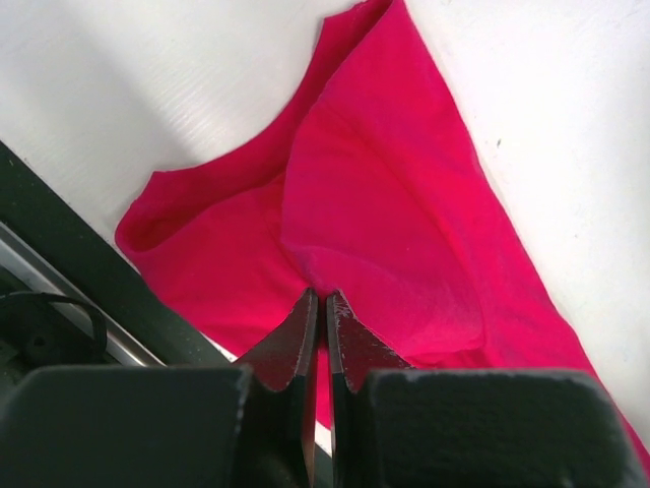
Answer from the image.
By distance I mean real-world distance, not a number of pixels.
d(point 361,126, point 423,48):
0.072m
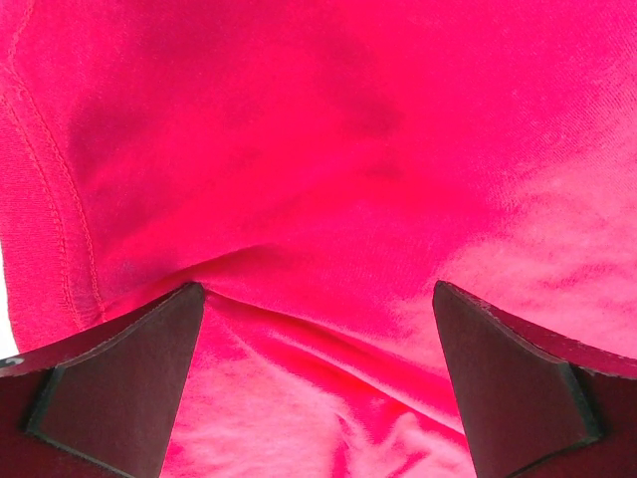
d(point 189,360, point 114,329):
0.044m
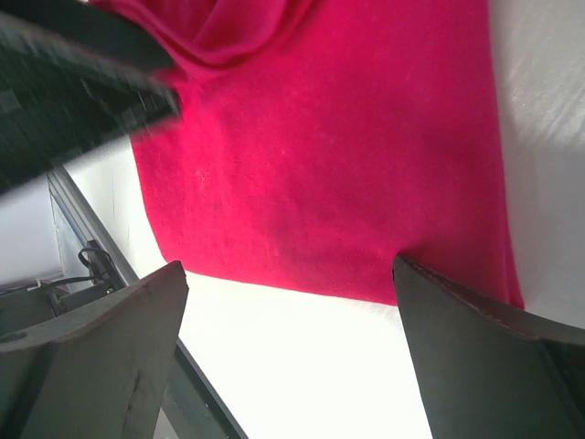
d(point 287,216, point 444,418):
0.113m
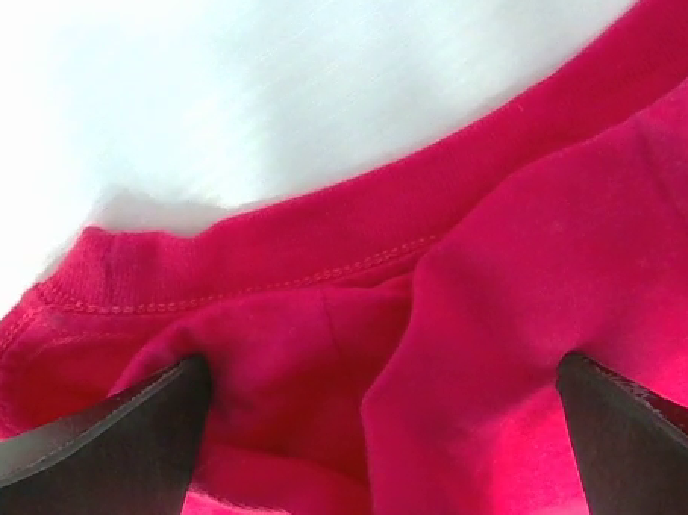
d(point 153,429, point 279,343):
0.034m
